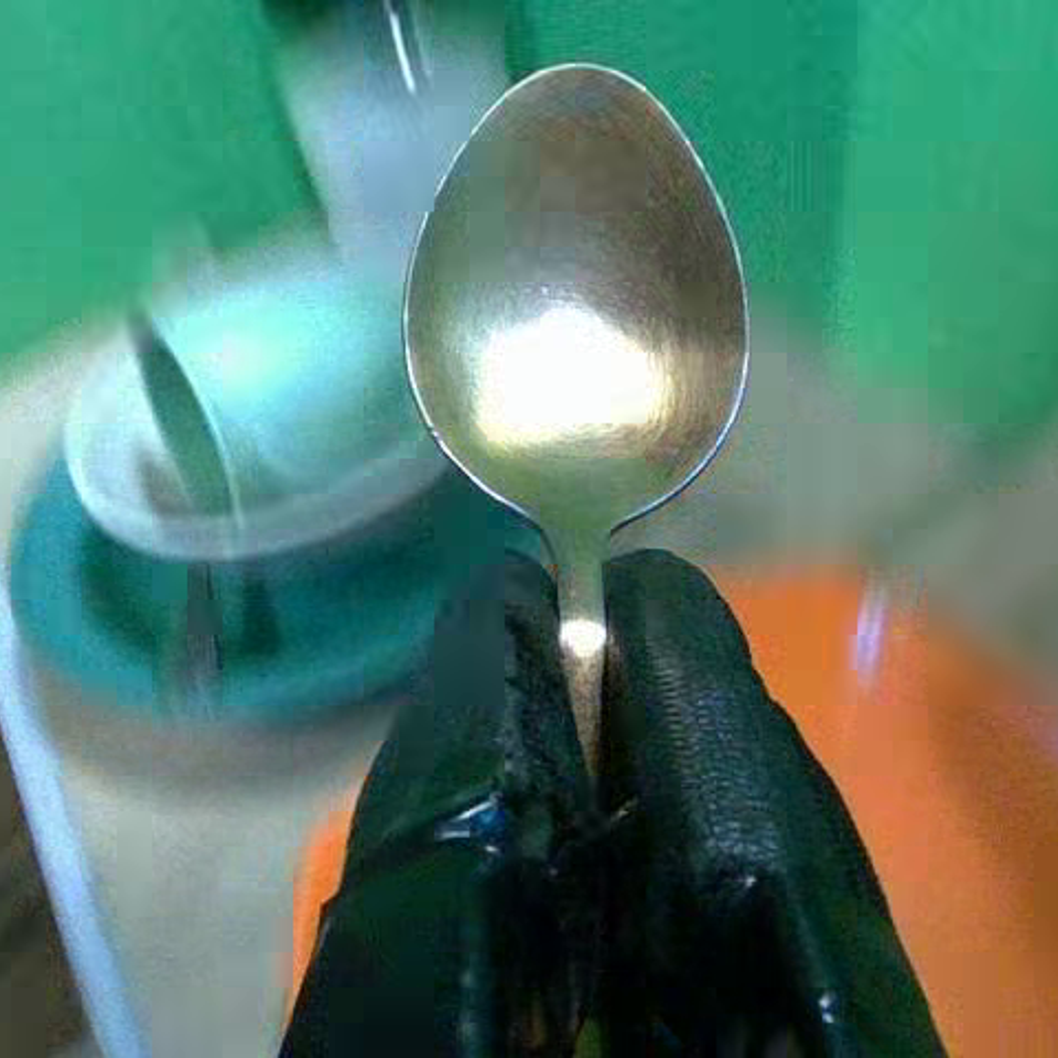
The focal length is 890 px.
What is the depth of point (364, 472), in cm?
26.5
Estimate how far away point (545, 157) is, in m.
0.12
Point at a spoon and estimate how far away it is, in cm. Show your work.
Position in the image: (576, 329)
Edge pixels: (466, 471), (745, 339)
Size in pixels = √((745 − 466)² + (471 − 339)²) = 309 px
Actual size ≈ 4.1 cm
Distance = focal length × actual size / size in pixels = 890 × 4.1 / 309 = 11.8 cm
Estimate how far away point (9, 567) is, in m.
0.33
